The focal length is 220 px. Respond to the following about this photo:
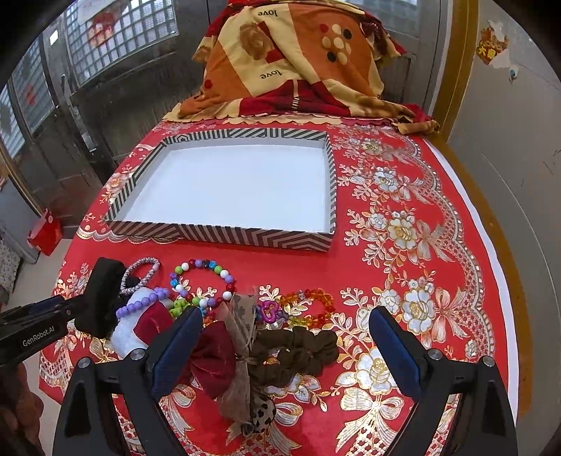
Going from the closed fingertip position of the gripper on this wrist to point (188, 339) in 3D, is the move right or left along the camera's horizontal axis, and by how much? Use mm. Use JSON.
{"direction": "left", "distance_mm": 47}

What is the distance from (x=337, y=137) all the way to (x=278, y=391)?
17.46 inches

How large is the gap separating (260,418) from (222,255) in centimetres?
18.2

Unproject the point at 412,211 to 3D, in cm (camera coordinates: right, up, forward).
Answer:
(19.6, 5.7, 28.2)

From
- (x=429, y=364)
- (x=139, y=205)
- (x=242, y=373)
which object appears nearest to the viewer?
(x=429, y=364)

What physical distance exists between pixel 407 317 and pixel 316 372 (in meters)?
0.118

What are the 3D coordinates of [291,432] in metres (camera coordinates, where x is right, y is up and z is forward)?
(0.008, -0.168, 0.145)

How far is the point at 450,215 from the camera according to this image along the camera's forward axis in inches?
10.93

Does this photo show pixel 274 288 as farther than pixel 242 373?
Yes

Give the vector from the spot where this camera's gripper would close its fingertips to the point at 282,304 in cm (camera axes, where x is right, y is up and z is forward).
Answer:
(-0.1, -2.0, 8.6)

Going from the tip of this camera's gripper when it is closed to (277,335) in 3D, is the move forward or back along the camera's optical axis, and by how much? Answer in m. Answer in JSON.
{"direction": "forward", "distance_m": 0.051}

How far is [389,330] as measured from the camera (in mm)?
86

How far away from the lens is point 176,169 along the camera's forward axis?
0.345 meters

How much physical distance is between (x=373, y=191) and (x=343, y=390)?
0.895 feet

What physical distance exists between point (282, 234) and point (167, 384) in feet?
0.582

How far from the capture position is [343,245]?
0.253 metres

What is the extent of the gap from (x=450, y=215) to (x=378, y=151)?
0.619 feet

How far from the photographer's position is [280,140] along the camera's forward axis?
35.7 centimetres

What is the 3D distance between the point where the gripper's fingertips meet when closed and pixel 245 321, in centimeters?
6.7

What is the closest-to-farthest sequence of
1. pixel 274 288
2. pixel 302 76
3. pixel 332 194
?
pixel 274 288 < pixel 332 194 < pixel 302 76

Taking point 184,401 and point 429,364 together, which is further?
point 184,401

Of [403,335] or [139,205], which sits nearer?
[403,335]

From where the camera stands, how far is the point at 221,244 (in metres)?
0.256

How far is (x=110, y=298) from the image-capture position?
0.203m

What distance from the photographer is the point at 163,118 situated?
489mm

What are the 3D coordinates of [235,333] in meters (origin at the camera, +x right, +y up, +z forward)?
(-0.040, -0.072, 0.173)

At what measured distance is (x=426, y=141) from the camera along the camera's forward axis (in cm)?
40.9
